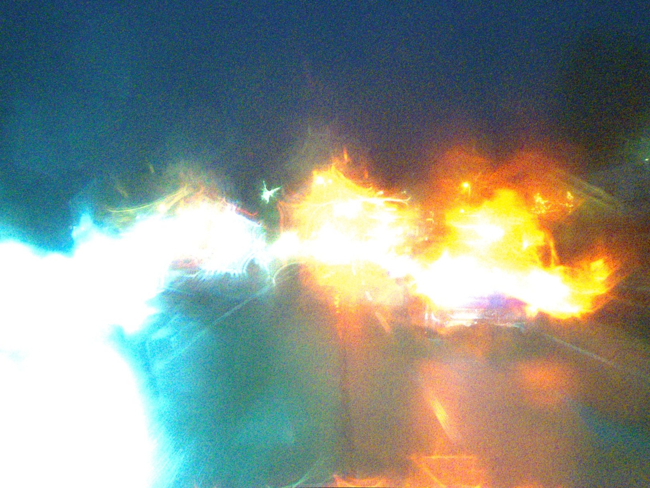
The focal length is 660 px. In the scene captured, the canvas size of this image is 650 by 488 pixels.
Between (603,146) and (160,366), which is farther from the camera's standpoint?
(603,146)

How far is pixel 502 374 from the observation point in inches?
295

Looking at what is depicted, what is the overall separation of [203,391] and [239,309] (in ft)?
25.4

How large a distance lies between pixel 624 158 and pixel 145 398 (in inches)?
365

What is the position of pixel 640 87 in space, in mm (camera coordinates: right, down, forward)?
(5613, -2649, 11504)

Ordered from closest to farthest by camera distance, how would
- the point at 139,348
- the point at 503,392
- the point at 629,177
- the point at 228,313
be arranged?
the point at 503,392 → the point at 139,348 → the point at 629,177 → the point at 228,313

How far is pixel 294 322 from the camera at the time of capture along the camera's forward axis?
38.4ft

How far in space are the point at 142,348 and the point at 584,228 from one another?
21858 millimetres

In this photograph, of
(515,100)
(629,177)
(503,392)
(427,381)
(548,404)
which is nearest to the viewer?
(548,404)

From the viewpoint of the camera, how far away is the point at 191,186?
193 ft

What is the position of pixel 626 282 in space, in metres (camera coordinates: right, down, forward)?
(11.05, 1.35, 23.78)

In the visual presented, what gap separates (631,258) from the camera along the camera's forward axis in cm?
2381

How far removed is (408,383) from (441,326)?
2.32 m

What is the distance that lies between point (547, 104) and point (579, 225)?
4921mm

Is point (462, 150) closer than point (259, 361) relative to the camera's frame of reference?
No

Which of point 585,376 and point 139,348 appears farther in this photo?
point 139,348

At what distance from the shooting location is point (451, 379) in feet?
24.3

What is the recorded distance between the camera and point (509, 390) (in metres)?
6.85

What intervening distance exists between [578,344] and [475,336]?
181 cm

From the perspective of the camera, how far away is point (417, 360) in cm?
854

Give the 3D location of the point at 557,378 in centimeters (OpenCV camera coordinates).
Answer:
(264, 146, 742)

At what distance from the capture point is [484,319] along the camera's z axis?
918 centimetres

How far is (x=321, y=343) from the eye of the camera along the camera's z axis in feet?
32.6
